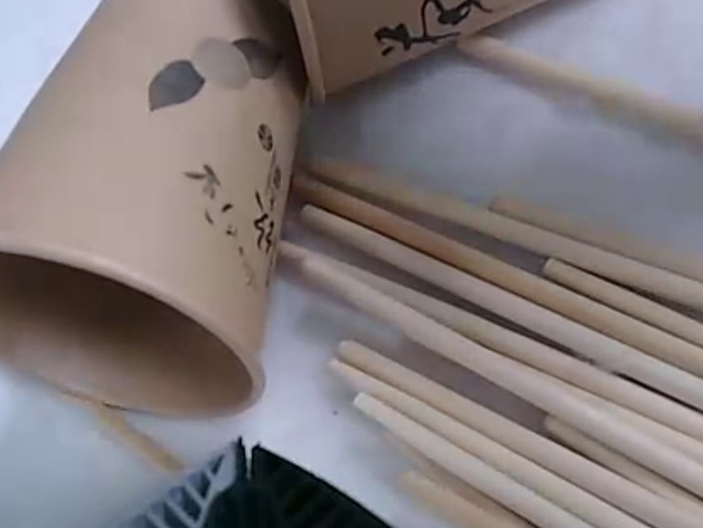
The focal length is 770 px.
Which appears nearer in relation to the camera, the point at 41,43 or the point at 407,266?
the point at 407,266

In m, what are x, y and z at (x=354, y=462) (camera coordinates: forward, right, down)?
(0.159, 0.001, 0.041)

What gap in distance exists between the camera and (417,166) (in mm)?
179

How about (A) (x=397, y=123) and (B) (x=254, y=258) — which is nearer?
(B) (x=254, y=258)

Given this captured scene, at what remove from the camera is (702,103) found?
17.3 cm

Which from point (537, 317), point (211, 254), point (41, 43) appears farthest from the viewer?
point (41, 43)

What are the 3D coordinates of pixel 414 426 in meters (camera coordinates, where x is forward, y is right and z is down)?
(0.153, 0.012, 0.032)

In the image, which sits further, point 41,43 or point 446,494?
point 41,43

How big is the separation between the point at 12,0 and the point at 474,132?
138mm

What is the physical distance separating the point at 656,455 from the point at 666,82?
0.08 m

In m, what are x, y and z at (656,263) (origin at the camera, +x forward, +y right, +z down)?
(0.162, 0.060, 0.000)

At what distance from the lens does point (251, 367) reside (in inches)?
5.28

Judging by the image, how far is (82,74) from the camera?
0.451 ft

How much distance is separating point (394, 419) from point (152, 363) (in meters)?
0.06

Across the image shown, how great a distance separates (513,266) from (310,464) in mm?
59

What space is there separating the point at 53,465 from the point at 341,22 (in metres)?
0.11

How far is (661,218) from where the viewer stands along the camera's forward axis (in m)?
0.17

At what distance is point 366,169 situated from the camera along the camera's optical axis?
0.587 ft

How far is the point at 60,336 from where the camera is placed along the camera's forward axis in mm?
166

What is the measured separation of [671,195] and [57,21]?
0.533 ft

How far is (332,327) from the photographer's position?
0.17 m

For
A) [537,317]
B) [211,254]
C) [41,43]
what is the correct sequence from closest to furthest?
[211,254], [537,317], [41,43]

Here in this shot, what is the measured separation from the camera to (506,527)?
0.477 feet
